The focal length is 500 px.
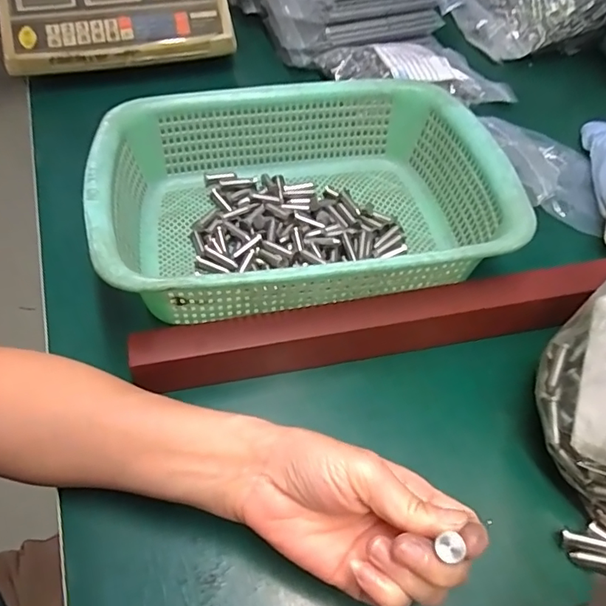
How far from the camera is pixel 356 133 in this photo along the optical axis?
0.474 metres

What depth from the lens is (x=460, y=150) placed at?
0.421 metres

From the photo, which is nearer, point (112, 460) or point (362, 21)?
point (112, 460)

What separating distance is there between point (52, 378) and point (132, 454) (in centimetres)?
6.9

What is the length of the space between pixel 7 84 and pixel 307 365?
89.38 inches

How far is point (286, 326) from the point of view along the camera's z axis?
326 mm

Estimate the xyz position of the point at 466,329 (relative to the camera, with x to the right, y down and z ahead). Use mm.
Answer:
(114, 20, 362)

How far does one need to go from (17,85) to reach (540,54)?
2.101 meters

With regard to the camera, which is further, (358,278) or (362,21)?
(362,21)

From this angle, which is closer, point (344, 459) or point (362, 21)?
point (344, 459)

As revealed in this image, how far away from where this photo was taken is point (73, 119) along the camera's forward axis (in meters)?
0.555

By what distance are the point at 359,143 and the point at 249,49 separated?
0.289 m

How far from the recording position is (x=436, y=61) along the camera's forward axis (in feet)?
1.850

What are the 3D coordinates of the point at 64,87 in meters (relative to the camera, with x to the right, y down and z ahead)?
(-0.275, -0.245, 0.569)

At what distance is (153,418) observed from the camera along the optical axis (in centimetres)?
26.5

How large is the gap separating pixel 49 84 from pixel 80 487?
1.589 feet

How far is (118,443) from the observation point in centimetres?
25.5

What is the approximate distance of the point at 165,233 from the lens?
420 millimetres

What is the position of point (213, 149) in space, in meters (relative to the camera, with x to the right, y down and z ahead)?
(-0.082, -0.137, 0.453)

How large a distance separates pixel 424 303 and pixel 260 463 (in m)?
0.166

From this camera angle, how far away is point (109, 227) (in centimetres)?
31.8

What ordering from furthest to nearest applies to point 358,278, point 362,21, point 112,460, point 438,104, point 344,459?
point 362,21 > point 438,104 > point 358,278 > point 112,460 > point 344,459

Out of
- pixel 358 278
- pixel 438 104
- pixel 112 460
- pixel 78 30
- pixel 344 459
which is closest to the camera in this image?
pixel 344 459
